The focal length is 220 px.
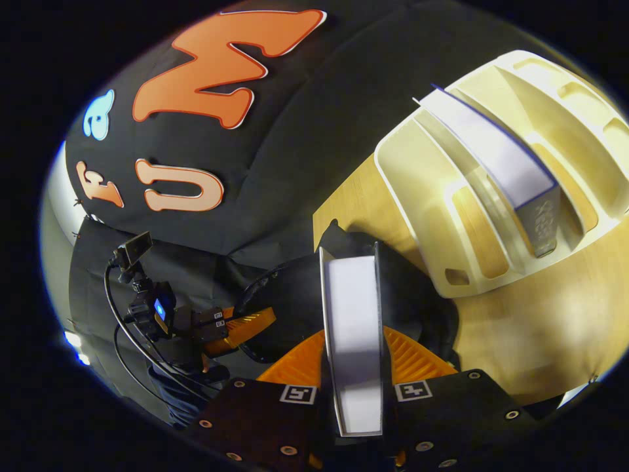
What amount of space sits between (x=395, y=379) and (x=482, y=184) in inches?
13.86

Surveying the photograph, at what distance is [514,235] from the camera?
203 mm

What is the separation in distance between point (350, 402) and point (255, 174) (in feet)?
1.95

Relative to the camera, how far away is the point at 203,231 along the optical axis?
77.4cm

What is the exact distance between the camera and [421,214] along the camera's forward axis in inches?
9.99

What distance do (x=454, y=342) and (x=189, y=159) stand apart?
72.6 cm

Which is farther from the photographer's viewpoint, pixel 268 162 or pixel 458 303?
pixel 268 162

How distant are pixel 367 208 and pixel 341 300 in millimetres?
478

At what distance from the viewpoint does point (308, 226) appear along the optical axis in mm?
907

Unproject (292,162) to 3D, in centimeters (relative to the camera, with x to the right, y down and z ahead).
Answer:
(-6.5, -22.6, 54.6)

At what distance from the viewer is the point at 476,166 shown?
26.0 cm

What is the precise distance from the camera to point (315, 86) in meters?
0.33

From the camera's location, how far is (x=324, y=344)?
11.2 centimetres

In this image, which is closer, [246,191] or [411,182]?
[411,182]

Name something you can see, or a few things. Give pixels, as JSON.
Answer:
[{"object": "bag", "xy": [415, 308]}]

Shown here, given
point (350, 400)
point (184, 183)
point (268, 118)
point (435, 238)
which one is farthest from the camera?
point (184, 183)

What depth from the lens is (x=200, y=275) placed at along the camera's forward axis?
2.522 feet

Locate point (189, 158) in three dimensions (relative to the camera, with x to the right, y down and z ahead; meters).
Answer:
(-0.329, -0.223, 0.437)
